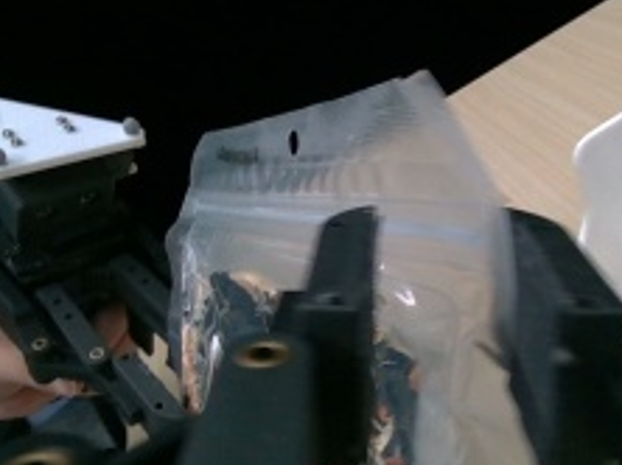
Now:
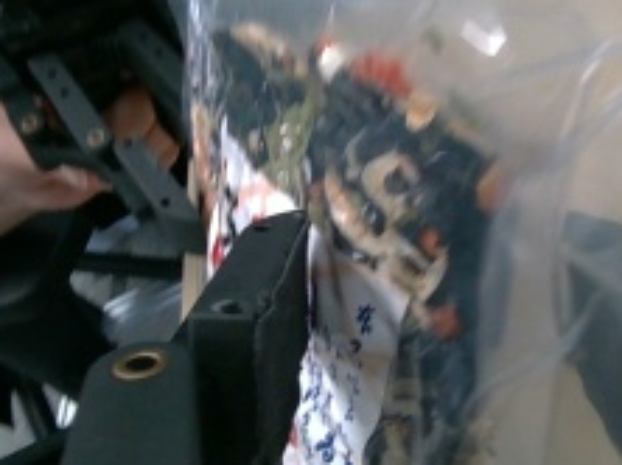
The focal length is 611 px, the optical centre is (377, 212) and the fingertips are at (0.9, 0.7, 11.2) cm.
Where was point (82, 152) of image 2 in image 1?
[83, 366]
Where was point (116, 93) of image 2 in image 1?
[94, 310]
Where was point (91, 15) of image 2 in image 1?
[89, 252]
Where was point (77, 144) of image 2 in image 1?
[78, 359]
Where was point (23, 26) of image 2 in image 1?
[37, 264]
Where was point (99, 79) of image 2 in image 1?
[86, 301]
